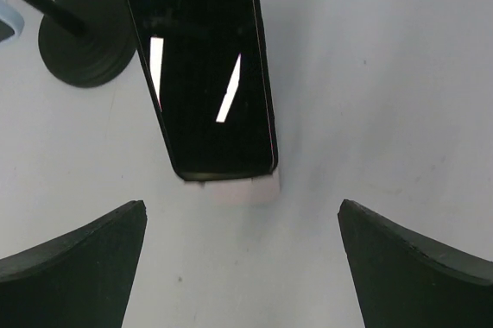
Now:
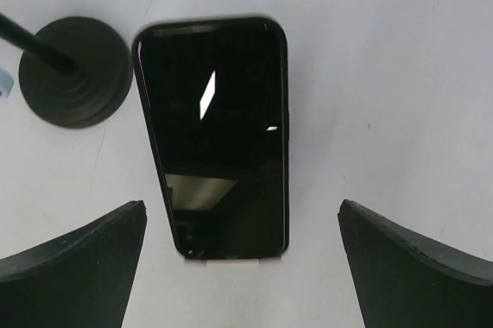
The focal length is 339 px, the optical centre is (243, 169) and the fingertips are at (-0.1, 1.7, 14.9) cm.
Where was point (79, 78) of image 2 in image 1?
[89, 38]
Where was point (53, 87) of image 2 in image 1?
[68, 49]
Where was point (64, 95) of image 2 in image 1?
[77, 55]
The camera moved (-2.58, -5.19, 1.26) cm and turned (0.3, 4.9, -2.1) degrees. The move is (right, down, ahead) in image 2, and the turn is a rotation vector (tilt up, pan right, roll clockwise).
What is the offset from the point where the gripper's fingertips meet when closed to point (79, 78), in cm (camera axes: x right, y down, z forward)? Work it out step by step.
Match in image 1: (89, 38)
Lens distortion: small
Corrected for the turn = (89, 38) rotated by (-0.3, -4.9, 2.1) degrees = (58, 28)
Parallax in y = 28 - 78 = -50 px
Pixels from centre = 28 - 169 = -141 px
Depth = (focal length * move down - pixels from centre * move ahead) / parallax = (339 * (-5.19) - (-141) * 1.26) / (-50) = (-1759.41 - (-177.66)) / (-50) = -1581.75 / (-50) = 31.6 cm
Right of the camera ≈ -15.6 cm
Down from the camera ≈ -8.7 cm
Offset = (right, down, depth) - fingertips = (-15.6, -8.7, 31.6) - (-0.1, 1.7, 14.9) = (-15.5, -10.4, 16.7) cm
Between the fingers? no
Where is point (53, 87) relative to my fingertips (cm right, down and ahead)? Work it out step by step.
Match in image 1: (68, 49)
Lens distortion: small
Corrected for the turn = (68, 49) rotated by (-0.3, -4.9, 2.1) degrees = (35, 38)
Parallax in y = 38 - 87 = -49 px
Pixels from centre = 38 - 169 = -131 px
Depth = (focal length * move down - pixels from centre * move ahead) / parallax = (339 * (-5.19) - (-131) * 1.26) / (-49) = (-1759.41 - (-165.06)) / (-49) = -1594.35 / (-49) = 32.5 cm
Right of the camera ≈ -18.5 cm
Down from the camera ≈ -8.0 cm
Offset = (right, down, depth) - fingertips = (-18.5, -8.0, 32.5) - (-0.1, 1.7, 14.9) = (-18.4, -9.7, 17.6) cm
Between the fingers? no
